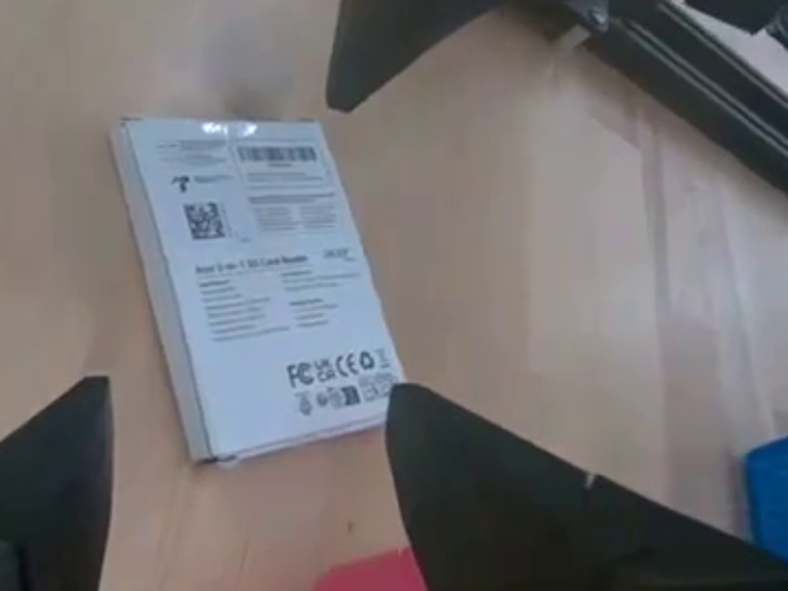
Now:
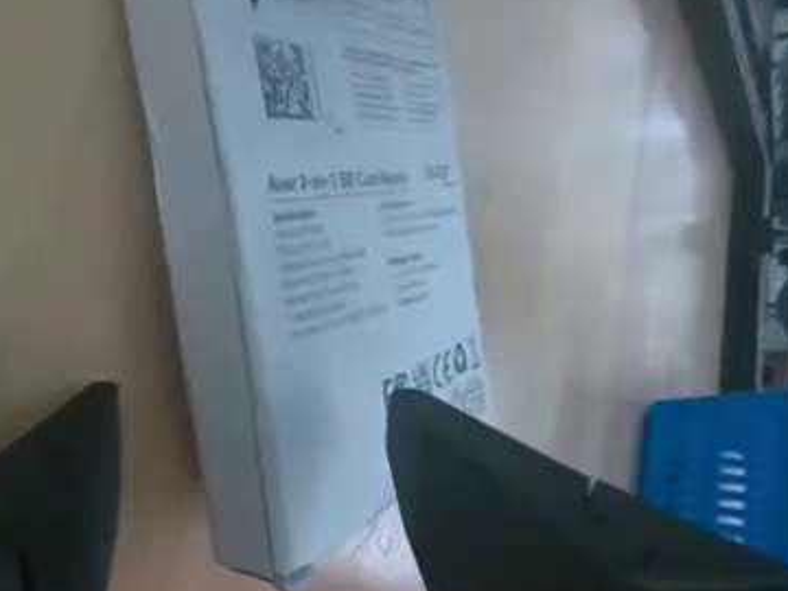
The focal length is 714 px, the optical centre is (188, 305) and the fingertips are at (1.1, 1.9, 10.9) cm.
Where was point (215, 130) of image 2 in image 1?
[161, 248]
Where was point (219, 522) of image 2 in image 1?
[187, 436]
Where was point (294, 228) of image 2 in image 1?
[213, 289]
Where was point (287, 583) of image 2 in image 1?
[221, 462]
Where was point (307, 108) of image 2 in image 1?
[221, 231]
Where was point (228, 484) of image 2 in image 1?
[189, 417]
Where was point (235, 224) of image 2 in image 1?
[174, 290]
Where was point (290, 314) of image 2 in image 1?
[212, 330]
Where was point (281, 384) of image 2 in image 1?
[207, 364]
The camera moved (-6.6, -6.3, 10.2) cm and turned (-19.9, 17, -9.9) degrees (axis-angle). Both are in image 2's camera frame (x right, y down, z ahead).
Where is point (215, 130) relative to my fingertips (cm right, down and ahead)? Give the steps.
Same point in image 1: (161, 248)
Lens distortion: small
Corrected for the turn = (161, 248) rotated by (19.9, -17, 9.9) degrees = (-39, -57)
Parallax in x = -39 - 215 = -254 px
Pixels from centre = -39 - 188 = -227 px
Depth = (focal length * move right - pixels from centre * move ahead) / parallax = (714 * (-6.6) - (-227) * 10.2) / (-254) = (-4712.4 - (-2315.4)) / (-254) = -2397 / (-254) = 9.4 cm
Right of the camera = (x - centre x) * depth / focal length = (215 - 188) * 9.4 / 714 = 0.4 cm
Down from the camera = (y - centre y) * depth / focal length = (130 - 305) * 9.4 / 714 = -2.3 cm
From the fingertips = (right, down, depth) - fingertips = (0.4, -2.3, 9.4) - (1.1, 1.9, 10.9) = (-0.7, -4.2, -1.5) cm
Between the fingers? no
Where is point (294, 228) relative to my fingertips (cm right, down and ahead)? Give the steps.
Same point in image 1: (213, 289)
Lens distortion: small
Corrected for the turn = (213, 289) rotated by (19.9, -17, 9.9) degrees = (16, 8)
Parallax in x = 16 - 294 = -278 px
Pixels from centre = 16 - 188 = -172 px
Depth = (focal length * move right - pixels from centre * move ahead) / parallax = (714 * (-6.6) - (-172) * 10.2) / (-278) = (-4712.4 - (-1754.4)) / (-278) = -2958 / (-278) = 10.6 cm
Right of the camera = (x - centre x) * depth / focal length = (294 - 188) * 10.6 / 714 = 1.6 cm
Down from the camera = (y - centre y) * depth / focal length = (228 - 305) * 10.6 / 714 = -1.1 cm
From the fingertips = (right, down, depth) - fingertips = (1.6, -1.1, 10.6) - (1.1, 1.9, 10.9) = (0.5, -3.0, -0.3) cm
Between the fingers? no
